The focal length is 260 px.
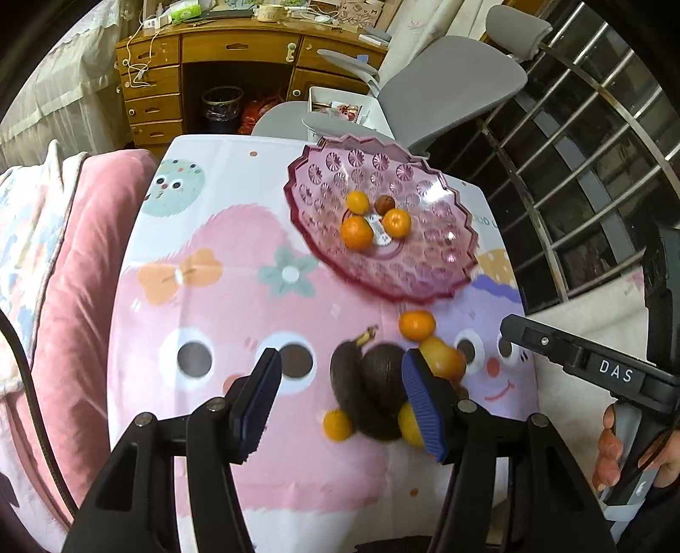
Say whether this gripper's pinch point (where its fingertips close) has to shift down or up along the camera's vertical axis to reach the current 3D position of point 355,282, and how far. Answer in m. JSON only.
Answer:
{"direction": "up", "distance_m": 0.041}

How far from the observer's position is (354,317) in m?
0.321

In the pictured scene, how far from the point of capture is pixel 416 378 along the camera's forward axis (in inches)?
3.94

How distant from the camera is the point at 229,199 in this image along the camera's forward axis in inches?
13.07

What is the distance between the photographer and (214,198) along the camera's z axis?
0.326 m

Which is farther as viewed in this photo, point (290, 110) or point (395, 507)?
point (290, 110)

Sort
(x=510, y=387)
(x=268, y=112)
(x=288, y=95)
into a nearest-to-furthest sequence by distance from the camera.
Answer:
(x=510, y=387), (x=268, y=112), (x=288, y=95)

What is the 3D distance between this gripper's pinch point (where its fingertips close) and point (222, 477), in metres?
0.087

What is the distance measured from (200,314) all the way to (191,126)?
1.304 m

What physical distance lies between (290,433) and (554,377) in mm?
465

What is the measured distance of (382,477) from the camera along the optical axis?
252 mm

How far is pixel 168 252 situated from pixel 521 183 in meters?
0.779

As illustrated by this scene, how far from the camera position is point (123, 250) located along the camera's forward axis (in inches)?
17.40

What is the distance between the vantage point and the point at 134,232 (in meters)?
0.272

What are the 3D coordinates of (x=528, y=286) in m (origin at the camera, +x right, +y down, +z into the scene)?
(0.472, -0.005, 0.528)

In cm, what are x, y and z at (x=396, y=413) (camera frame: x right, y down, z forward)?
(6.4, 13.7, 26.0)

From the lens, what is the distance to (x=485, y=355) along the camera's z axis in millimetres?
359

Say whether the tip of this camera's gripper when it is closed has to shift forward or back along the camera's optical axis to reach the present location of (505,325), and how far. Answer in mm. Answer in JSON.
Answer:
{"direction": "forward", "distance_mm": 31}

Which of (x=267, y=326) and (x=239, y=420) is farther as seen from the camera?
(x=267, y=326)

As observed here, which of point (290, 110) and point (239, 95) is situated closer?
point (290, 110)

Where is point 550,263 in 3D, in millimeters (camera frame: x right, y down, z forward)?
(489, -59, 458)

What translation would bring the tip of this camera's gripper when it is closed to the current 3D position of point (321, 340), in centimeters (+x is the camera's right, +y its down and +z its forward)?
(-2.0, 2.4, 16.8)

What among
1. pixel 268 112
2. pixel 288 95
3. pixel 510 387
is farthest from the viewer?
pixel 288 95

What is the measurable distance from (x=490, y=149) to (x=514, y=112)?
0.512 ft

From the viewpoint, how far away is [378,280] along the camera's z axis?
308mm

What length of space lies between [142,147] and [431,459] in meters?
1.691

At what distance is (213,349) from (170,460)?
0.700ft
